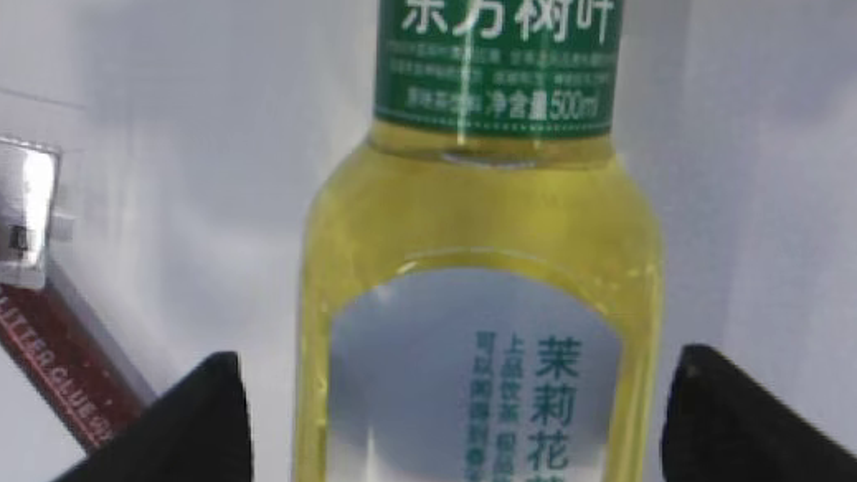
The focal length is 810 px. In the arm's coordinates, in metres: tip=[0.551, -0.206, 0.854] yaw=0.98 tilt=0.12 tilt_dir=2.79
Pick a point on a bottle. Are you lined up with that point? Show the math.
Bottle: at (481, 302)
Spot straight below the gripper: (453, 371)
Gap right in the picture ≈ 0.004 m
Gap up in the picture ≈ 0.011 m
Picture right, in the arm's axes = (cos(yaw), sin(yaw)) = (cos(0.98), sin(0.98)) = (0.557, 0.830)
Picture up, in the arm's axes = (-sin(yaw), cos(yaw)) = (-0.830, 0.557)
Move = gap right × picture right + gap up × picture up = 0.004 × (0.557, 0.830) + 0.011 × (-0.830, 0.557) = (-0.007, 0.009) m
New position = tip + move = (0.551, -0.206) + (-0.007, 0.009) = (0.544, -0.197) m
Length of the move = √((-0.007)² + 0.009²) = 0.011 m
Lined up (within 0.02 m)? 0.011 < 0.02, so yes
